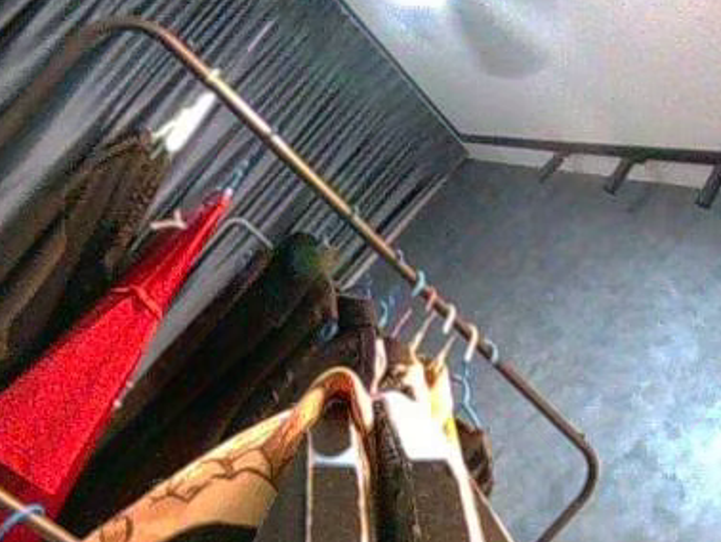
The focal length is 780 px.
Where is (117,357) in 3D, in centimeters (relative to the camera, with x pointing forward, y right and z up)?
(67.2, -21.9, -7.8)

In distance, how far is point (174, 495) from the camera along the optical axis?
4.01 inches

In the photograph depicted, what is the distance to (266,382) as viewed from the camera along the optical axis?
2.595 ft

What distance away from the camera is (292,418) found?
0.332ft

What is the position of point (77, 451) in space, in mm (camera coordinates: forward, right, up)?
(646, -249, -158)

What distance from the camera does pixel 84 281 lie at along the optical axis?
27.15 inches

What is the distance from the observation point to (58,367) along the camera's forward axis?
0.646m

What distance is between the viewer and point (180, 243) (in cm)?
73.6

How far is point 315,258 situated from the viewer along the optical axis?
0.850 metres

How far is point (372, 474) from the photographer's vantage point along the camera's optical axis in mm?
87

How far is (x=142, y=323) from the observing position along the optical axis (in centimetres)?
68.9
